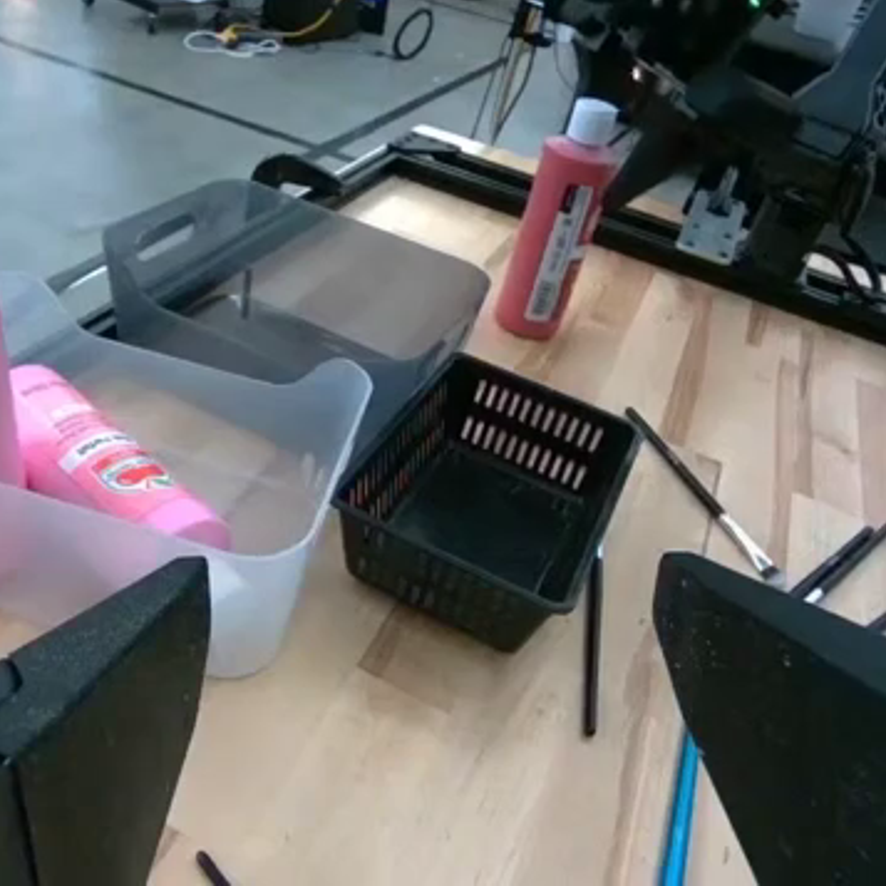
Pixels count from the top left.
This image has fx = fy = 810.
### Am I right that the pink bottle seen at x=579, y=167 is wider than 2 cm? (Y/N)
Y

### How far does the black basket seen at x=480, y=492 sit from the pink bottle seen at x=579, y=167?
22.9 cm

### How far back from the lens is the black basket seen at x=480, y=492?
44.7 cm

